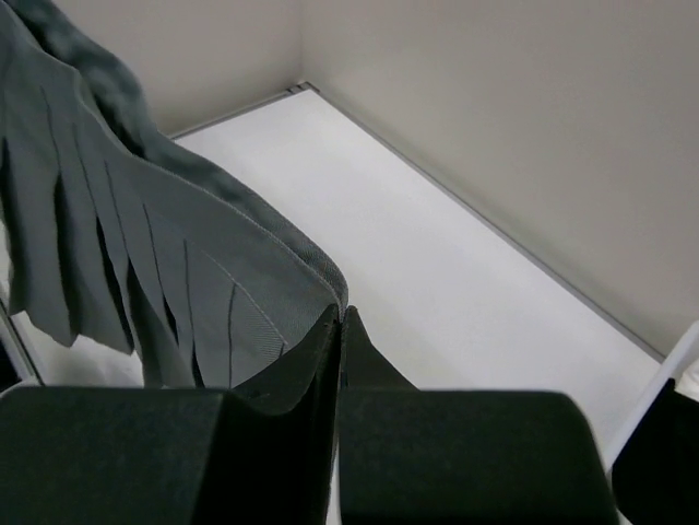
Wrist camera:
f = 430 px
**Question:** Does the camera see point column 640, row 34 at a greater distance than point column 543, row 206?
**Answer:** No

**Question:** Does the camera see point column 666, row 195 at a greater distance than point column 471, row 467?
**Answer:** Yes

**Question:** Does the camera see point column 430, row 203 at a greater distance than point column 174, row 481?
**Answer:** Yes

